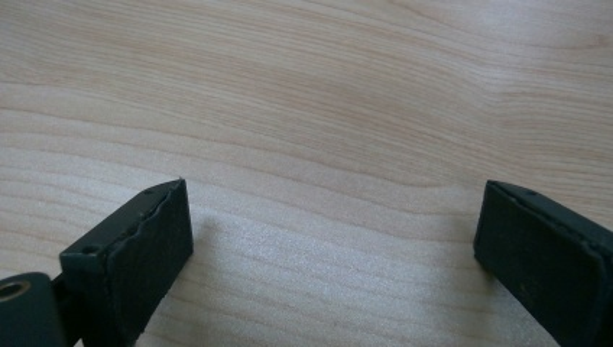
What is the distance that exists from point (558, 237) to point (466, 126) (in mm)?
67

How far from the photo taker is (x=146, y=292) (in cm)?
6.5

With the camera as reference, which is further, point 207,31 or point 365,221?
point 207,31

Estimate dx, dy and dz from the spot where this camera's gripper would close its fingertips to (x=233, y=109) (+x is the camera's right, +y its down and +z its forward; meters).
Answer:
(-0.037, -0.032, 0.011)

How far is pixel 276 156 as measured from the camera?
4.43 inches

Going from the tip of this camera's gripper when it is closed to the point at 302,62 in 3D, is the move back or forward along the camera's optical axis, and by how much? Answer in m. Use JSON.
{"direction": "forward", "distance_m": 0.022}

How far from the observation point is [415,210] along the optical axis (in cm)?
10.3

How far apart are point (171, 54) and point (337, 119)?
8.0cm

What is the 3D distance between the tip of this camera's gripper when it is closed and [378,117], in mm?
35

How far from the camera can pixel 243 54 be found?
0.137 meters

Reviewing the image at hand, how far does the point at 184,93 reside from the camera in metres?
0.127

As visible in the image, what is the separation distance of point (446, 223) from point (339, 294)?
4.1cm

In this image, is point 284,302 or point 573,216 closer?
point 573,216

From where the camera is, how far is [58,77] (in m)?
0.131

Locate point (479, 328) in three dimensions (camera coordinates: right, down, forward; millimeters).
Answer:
(48, 43, 87)

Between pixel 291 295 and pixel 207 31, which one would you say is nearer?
pixel 291 295

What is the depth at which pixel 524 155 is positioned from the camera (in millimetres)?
113

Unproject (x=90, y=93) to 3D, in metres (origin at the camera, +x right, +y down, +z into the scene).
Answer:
(-0.088, -0.033, 0.127)

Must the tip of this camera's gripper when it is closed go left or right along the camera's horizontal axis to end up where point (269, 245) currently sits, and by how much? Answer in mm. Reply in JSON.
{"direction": "left", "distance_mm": 20}

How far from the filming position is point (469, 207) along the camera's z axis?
0.339 ft

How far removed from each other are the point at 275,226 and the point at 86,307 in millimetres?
54

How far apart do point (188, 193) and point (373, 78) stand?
0.085 metres

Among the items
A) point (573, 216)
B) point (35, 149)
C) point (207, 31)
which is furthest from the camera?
point (207, 31)

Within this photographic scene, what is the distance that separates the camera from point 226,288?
9.2 centimetres

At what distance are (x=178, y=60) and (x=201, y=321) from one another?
0.347 feet

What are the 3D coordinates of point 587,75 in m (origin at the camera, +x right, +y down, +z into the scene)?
(0.118, -0.041, 0.131)

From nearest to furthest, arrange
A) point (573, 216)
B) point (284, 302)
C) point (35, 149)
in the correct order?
point (573, 216) < point (284, 302) < point (35, 149)
